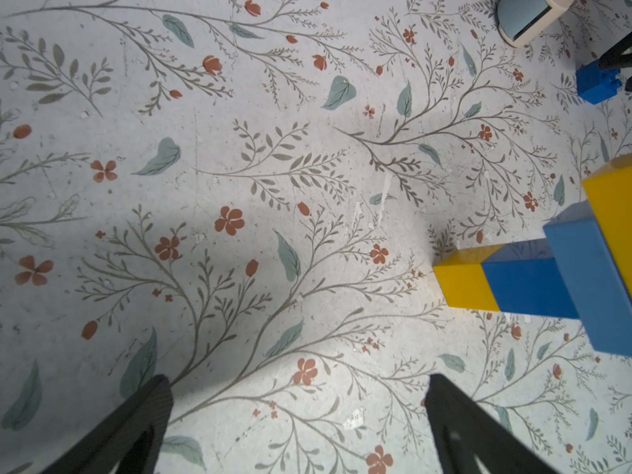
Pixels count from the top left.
Which has the larger distance to the camera, point (598, 31) or point (608, 192)?
[A] point (598, 31)
[B] point (608, 192)
Answer: A
Let me know the depth of point (3, 31).
[A] 25.0 cm
[B] 17.5 cm
[C] 8.6 cm
[D] 12.2 cm
Answer: D
Point (297, 444) or point (610, 119), farther from camera?
[A] point (297, 444)
[B] point (610, 119)
Answer: B
Depth of point (86, 273) from the viewer?
[A] 12.3 cm
[B] 3.3 cm
[C] 6.4 cm
[D] 1.7 cm
Answer: A
Depth reading at point (88, 262)?
[A] 12.4 cm
[B] 5.8 cm
Answer: A
